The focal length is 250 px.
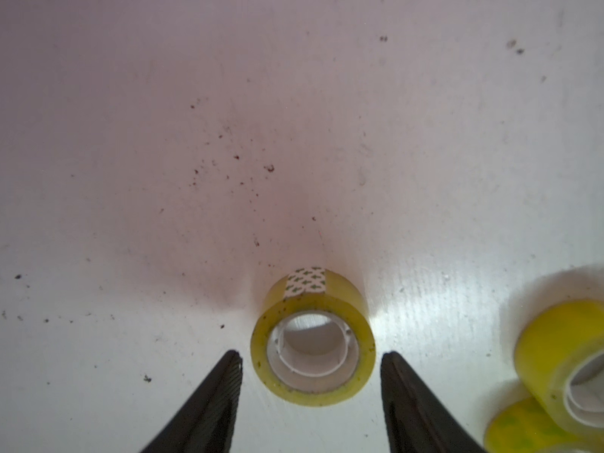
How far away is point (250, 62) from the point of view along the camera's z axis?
3.37 inches

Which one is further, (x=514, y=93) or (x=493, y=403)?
(x=493, y=403)

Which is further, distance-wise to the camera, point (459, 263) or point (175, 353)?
point (175, 353)

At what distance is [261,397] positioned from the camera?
0.13 meters

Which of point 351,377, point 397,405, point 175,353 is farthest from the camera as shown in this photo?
point 175,353

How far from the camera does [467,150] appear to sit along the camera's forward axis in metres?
0.09

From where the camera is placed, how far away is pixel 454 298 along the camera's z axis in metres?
0.10

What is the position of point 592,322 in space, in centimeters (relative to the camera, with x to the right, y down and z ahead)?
(10.9, 3.4, 9.2)

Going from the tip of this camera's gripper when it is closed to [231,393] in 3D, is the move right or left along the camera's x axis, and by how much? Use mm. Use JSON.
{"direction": "left", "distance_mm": 27}

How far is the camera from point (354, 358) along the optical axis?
100 mm

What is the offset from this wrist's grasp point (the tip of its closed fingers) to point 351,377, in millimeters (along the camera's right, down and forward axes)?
(17, 6, 4)

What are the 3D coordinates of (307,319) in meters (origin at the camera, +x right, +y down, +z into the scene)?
(0.002, 0.038, 0.112)

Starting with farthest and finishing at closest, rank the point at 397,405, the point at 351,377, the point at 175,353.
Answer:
the point at 175,353 > the point at 351,377 > the point at 397,405

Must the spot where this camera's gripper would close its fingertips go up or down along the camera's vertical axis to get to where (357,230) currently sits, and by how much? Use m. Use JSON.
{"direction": "up", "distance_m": 0.048}

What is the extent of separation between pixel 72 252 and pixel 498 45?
177 millimetres

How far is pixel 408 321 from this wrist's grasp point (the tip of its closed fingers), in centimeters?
4.7

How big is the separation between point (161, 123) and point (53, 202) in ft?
0.19

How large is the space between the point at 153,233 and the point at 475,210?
0.13m

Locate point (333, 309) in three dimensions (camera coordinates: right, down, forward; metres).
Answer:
(0.011, 0.028, 0.090)

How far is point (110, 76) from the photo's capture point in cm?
9.0

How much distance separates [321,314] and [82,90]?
11.5 centimetres

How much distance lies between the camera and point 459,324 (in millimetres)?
107

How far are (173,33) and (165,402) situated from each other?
155 mm

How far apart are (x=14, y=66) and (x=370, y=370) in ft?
0.55

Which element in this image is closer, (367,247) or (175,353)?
(367,247)

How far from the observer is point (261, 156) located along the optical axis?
0.308 feet

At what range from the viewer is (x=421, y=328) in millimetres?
110
